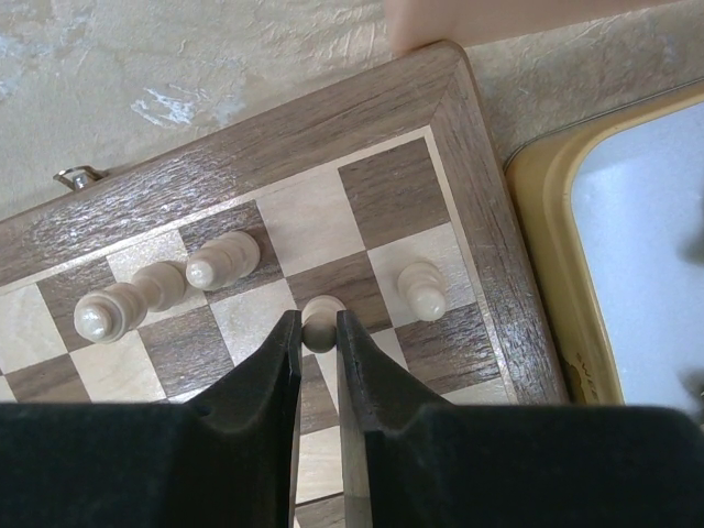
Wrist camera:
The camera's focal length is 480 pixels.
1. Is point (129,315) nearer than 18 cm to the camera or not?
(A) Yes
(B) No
(A) Yes
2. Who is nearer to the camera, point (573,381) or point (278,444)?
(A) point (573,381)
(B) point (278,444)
(B) point (278,444)
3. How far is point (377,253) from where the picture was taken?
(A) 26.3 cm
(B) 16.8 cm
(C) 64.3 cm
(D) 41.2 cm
(B) 16.8 cm
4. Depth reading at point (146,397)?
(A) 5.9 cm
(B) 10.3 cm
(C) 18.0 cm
(C) 18.0 cm
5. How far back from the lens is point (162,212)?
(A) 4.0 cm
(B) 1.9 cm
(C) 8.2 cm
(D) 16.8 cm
(D) 16.8 cm
